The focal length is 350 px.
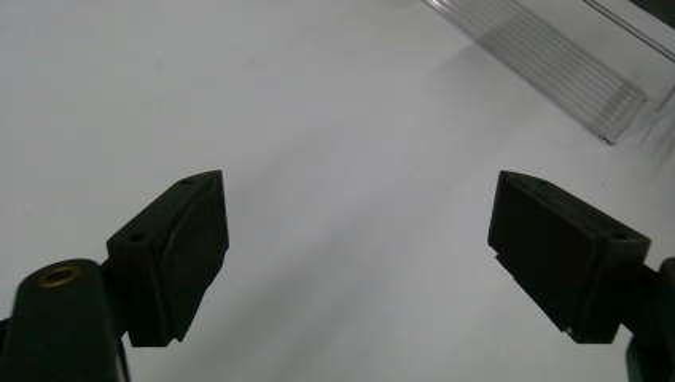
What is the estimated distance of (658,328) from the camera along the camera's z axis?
0.201 ft

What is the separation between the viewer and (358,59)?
27.0 cm

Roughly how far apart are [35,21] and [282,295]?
243 mm

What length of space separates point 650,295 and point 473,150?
0.641 feet

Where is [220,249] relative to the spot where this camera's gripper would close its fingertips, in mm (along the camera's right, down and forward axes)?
(-42, 14, -18)

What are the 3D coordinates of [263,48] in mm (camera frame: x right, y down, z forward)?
(-55, -106, 256)

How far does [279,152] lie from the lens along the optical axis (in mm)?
217

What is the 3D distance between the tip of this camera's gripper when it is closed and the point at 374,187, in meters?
0.11

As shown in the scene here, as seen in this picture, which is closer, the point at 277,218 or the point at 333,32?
the point at 277,218

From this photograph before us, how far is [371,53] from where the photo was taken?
276mm

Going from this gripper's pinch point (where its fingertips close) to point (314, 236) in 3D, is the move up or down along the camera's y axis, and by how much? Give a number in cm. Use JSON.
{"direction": "down", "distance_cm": 2.4}

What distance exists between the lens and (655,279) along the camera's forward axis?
0.215ft

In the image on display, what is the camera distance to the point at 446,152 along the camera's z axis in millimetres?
244

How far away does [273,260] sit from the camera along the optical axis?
186mm

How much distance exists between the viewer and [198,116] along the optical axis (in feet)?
0.71

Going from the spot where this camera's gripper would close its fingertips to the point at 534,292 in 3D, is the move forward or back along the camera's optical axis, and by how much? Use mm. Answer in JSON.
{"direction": "back", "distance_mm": 26}

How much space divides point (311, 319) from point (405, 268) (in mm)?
61

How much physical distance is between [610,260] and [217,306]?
0.16 m

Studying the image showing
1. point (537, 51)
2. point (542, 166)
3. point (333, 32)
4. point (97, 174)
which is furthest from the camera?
point (537, 51)

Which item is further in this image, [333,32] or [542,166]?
[333,32]

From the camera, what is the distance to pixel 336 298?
183mm

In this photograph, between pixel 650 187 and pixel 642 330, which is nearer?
pixel 642 330

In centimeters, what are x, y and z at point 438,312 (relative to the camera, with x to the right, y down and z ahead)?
(5.6, 6.7, 19.0)

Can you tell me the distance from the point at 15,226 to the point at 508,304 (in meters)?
0.27

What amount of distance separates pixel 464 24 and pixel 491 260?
22.2 centimetres

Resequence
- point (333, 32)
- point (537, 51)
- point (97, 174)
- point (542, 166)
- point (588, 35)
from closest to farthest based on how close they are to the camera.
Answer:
point (97, 174) → point (542, 166) → point (333, 32) → point (537, 51) → point (588, 35)

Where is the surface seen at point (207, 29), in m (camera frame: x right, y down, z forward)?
(-0.096, -0.120, 0.254)
